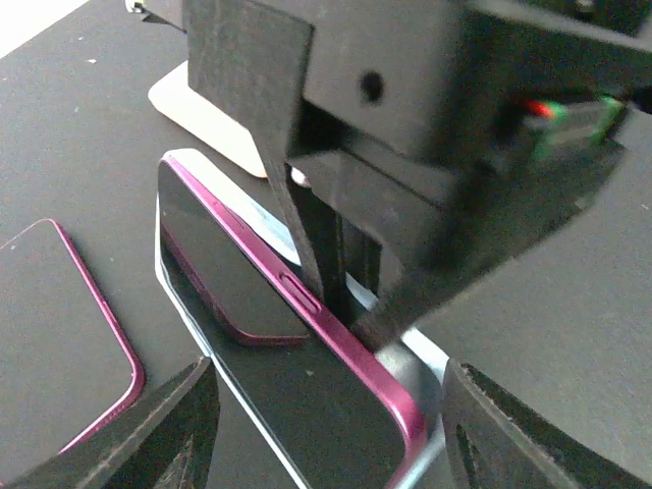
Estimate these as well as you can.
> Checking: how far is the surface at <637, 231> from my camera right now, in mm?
Looks like 172 millimeters.
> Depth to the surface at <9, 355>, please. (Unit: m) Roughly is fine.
About 0.20 meters from the camera.
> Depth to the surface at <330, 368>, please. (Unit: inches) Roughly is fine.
Maybe 4 inches.
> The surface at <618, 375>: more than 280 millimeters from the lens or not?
No
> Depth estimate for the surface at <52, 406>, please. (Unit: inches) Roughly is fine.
Depth: 7 inches.
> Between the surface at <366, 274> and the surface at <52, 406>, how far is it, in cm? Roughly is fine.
Roughly 17 centimeters in a straight line.
